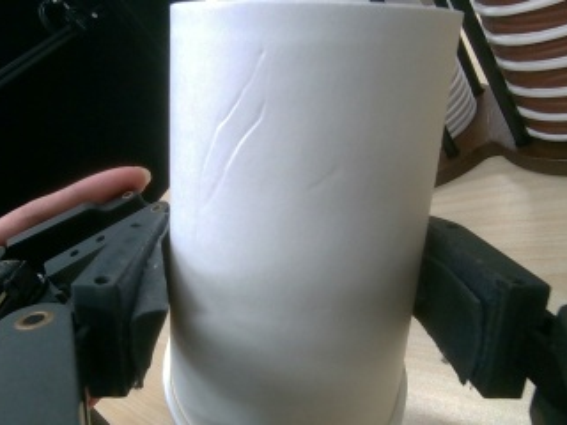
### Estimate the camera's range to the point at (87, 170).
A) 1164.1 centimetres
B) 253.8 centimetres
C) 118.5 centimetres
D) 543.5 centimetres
C) 118.5 centimetres

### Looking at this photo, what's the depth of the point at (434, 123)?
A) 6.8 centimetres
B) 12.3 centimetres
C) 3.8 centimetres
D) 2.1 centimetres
A) 6.8 centimetres

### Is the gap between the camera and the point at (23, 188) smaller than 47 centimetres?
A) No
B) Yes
A) No

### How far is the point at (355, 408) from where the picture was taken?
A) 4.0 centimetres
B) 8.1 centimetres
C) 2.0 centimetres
B) 8.1 centimetres

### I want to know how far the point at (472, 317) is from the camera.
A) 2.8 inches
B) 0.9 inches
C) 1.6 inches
A) 2.8 inches

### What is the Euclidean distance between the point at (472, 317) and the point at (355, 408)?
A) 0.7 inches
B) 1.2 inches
B) 1.2 inches

